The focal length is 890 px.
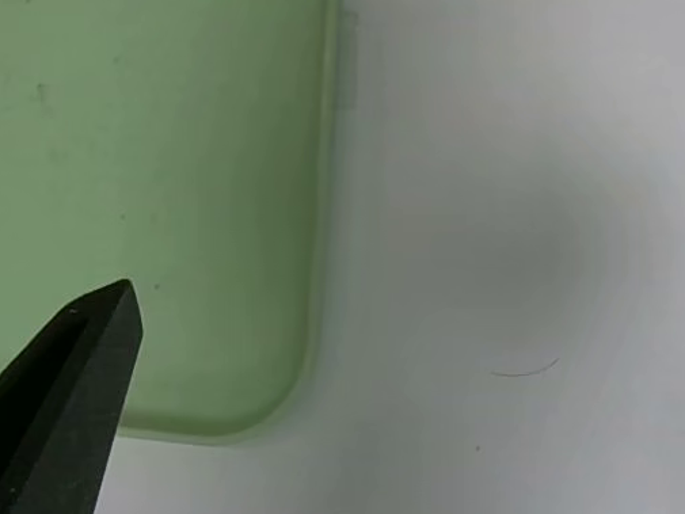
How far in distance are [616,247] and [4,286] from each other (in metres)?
0.21

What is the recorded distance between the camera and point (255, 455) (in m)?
0.28

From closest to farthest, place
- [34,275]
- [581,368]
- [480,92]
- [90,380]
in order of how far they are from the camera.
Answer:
[90,380]
[581,368]
[480,92]
[34,275]

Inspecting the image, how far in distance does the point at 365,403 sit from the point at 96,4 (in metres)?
0.17

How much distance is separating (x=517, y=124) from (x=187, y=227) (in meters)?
0.11

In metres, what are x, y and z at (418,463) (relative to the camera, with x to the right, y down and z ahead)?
(0.024, 0.065, 0.271)

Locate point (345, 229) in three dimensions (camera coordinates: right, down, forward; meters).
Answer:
(0.001, -0.008, 0.288)

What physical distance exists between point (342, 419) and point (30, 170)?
0.460 ft

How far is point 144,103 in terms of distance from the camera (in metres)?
0.31

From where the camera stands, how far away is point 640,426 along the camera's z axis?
0.26 m

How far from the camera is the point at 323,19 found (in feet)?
0.97

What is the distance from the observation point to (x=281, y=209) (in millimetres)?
293

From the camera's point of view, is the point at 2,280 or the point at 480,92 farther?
the point at 2,280

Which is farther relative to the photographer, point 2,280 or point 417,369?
point 2,280

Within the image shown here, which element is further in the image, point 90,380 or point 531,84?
point 531,84

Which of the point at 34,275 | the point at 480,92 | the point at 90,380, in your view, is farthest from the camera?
the point at 34,275

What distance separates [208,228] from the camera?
29.8 cm

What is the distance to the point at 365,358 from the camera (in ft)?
0.92

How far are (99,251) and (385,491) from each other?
4.98 inches

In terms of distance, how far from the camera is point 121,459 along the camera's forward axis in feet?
0.98

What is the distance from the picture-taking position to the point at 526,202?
0.28 meters

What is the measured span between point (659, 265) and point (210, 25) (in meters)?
0.17

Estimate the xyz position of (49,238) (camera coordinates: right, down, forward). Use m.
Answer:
(-0.100, -0.006, 0.313)
